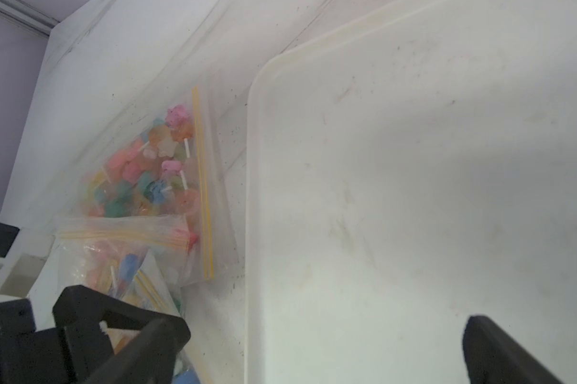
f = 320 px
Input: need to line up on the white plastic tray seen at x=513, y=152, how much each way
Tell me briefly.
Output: 10.8 cm right and 0.9 cm up, roughly.
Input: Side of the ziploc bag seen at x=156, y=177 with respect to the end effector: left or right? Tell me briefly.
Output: Looks like left.
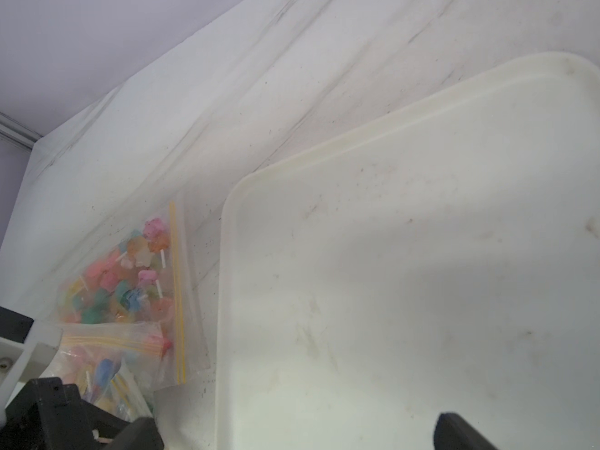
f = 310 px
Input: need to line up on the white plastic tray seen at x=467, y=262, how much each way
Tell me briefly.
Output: 10.5 cm right and 0.3 cm up, roughly.
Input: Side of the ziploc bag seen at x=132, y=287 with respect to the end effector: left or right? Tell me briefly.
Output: Looks like left.
